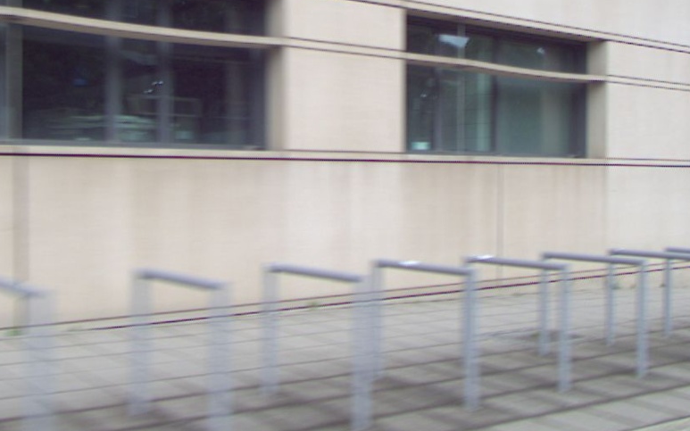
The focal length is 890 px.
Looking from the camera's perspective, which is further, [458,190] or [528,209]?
[528,209]

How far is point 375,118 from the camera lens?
10551 millimetres

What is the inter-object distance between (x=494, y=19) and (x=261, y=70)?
12.2 ft

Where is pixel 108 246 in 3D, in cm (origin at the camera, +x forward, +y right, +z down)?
(837, -229, 29)

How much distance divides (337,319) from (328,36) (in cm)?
309

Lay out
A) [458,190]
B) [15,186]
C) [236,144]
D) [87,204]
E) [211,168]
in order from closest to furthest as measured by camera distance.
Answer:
[15,186] → [87,204] → [211,168] → [236,144] → [458,190]

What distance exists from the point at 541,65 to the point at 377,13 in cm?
310

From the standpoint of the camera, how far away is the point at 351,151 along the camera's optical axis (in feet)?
33.9

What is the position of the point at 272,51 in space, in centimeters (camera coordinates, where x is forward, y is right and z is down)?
(984, -82, -177)

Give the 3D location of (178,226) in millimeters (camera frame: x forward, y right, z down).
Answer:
(8859, -1704, 105)

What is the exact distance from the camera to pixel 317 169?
395 inches

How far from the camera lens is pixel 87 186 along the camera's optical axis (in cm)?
821

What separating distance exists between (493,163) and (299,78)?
131 inches

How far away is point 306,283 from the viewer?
32.7ft

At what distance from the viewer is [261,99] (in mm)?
10033

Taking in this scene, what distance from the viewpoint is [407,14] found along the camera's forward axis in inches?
451

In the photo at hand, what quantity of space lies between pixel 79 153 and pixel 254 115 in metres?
2.33

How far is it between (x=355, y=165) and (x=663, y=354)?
3.92 metres

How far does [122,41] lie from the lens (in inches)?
359

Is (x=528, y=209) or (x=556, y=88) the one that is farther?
(x=556, y=88)

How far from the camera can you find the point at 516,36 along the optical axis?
1340 centimetres

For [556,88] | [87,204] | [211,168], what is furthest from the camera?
[556,88]
